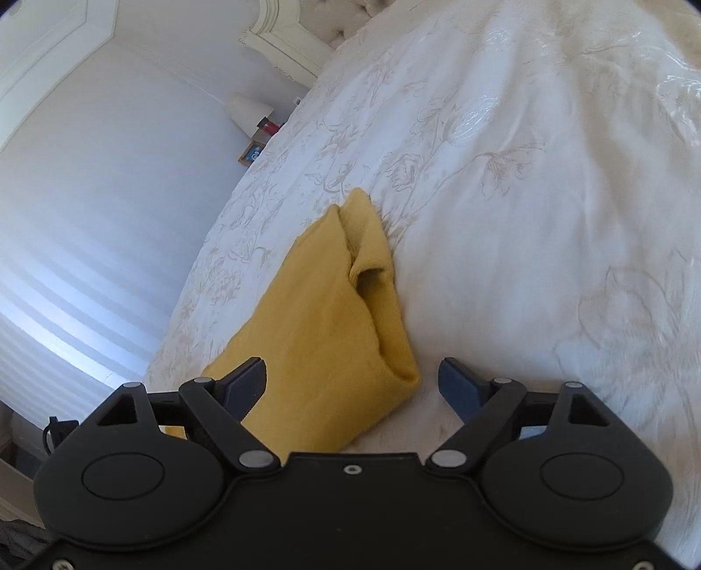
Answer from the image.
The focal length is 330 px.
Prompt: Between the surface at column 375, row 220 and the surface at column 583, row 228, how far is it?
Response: The surface at column 375, row 220 lies at a distance from the surface at column 583, row 228 of about 15.8 centimeters.

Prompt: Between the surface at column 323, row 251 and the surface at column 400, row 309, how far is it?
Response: The surface at column 323, row 251 lies at a distance from the surface at column 400, row 309 of about 12.1 centimeters.

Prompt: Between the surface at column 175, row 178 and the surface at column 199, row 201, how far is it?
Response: The surface at column 175, row 178 lies at a distance from the surface at column 199, row 201 of about 19.0 centimeters.

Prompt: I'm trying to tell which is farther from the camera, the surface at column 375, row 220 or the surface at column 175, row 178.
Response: Between the surface at column 375, row 220 and the surface at column 175, row 178, the object deeper in the scene is the surface at column 175, row 178.

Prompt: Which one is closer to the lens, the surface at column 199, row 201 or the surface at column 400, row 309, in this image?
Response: Comparing how far the surface at column 199, row 201 and the surface at column 400, row 309 are from the camera, the nearer is the surface at column 400, row 309.

